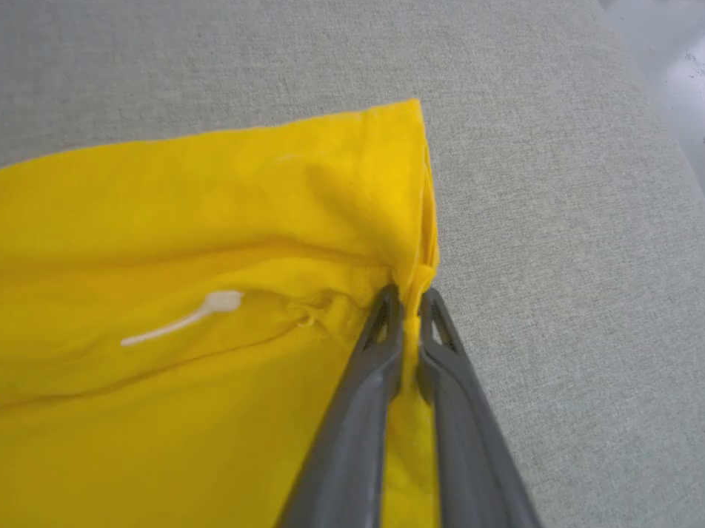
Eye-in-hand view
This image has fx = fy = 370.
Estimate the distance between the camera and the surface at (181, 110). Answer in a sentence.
The distance between the lens and the surface at (181, 110) is 167 mm.
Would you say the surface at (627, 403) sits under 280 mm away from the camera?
Yes
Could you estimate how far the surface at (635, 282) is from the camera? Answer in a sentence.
In this image, the depth of the surface at (635, 282) is roughly 169 mm.
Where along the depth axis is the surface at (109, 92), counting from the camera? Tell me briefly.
The surface at (109, 92) sits 167 mm from the camera.
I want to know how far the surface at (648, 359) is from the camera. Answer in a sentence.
The range from the camera to the surface at (648, 359) is 158 mm.
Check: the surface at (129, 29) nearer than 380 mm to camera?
Yes
